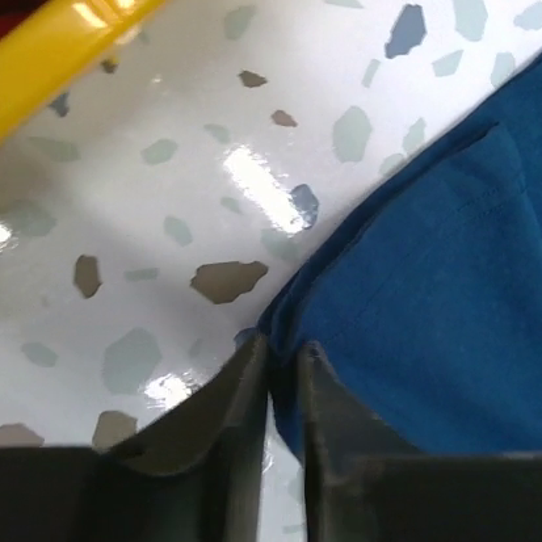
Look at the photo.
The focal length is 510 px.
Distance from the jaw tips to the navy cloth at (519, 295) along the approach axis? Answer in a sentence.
The forward distance from the fingertips along the gripper's pointing direction to the navy cloth at (519, 295) is 5.0 centimetres.
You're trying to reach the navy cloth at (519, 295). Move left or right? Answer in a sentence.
The side of the gripper that the navy cloth at (519, 295) is on is the right.
